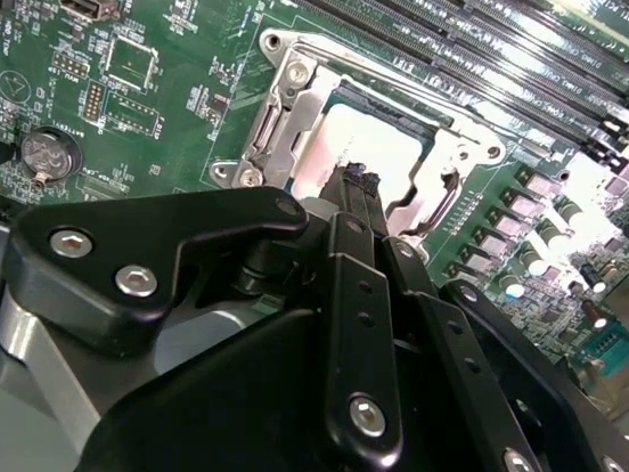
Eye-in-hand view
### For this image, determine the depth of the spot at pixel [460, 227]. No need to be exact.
Depth: 19 centimetres.

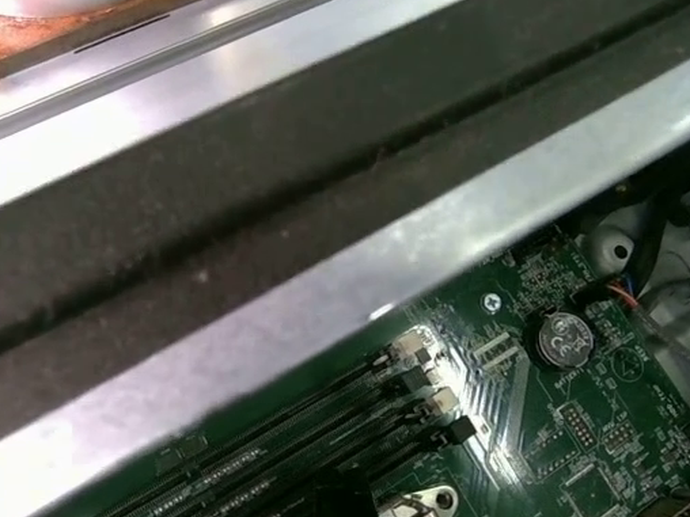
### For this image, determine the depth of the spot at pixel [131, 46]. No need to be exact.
Depth: 23 centimetres.

